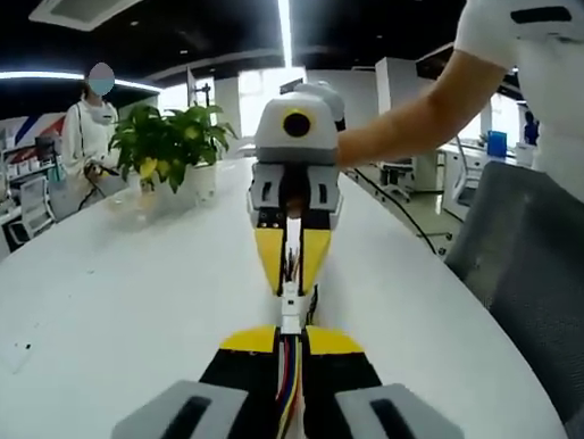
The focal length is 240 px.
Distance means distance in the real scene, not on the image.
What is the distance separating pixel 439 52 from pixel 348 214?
5265 mm

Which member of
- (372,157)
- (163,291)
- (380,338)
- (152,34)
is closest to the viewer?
(380,338)

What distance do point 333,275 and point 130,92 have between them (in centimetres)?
674.3

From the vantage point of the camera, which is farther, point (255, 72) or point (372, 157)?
point (255, 72)

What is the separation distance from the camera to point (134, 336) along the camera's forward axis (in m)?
0.207

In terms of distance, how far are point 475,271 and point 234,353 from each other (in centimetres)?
33.3

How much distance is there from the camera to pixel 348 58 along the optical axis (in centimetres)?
442.7

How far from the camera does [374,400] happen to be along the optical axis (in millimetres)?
50

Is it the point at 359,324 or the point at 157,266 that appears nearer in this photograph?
the point at 359,324

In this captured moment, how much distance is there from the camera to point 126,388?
14.0cm

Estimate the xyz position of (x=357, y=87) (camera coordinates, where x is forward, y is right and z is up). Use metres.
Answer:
(4.966, 1.564, 3.165)

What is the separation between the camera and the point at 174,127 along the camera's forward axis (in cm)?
53.4

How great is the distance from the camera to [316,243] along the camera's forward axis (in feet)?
0.559

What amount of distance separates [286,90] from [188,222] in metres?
2.842

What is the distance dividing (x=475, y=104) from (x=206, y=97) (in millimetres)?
2174

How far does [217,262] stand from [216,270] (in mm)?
23

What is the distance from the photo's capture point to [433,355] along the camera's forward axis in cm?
16.9

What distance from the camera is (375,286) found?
0.285m

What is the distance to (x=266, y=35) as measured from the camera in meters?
3.436

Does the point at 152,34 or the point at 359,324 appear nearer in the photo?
the point at 359,324

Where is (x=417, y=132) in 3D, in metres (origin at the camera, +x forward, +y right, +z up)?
(0.306, 0.187, 0.129)

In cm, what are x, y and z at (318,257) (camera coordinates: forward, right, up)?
(16.3, 1.8, -2.6)

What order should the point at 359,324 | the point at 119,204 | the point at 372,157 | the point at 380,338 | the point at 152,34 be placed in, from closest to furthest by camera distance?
the point at 380,338 → the point at 359,324 → the point at 372,157 → the point at 119,204 → the point at 152,34
